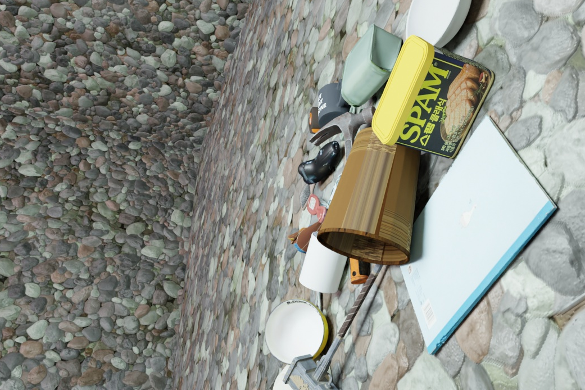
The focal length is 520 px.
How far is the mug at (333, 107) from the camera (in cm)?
105.0
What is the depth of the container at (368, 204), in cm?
74.2
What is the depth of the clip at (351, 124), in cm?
102.2
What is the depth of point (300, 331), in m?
0.92
